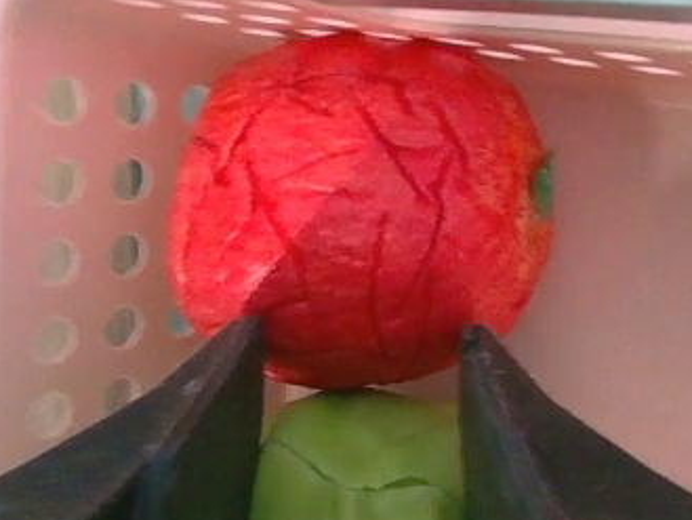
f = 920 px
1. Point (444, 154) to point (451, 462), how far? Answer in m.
0.045 m.
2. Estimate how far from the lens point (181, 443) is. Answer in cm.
9.4 cm.
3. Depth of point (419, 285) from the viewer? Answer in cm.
13.8 cm.
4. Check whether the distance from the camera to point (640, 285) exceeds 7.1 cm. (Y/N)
Y.
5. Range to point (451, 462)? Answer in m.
0.127 m.
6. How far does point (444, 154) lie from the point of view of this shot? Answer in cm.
13.6 cm.
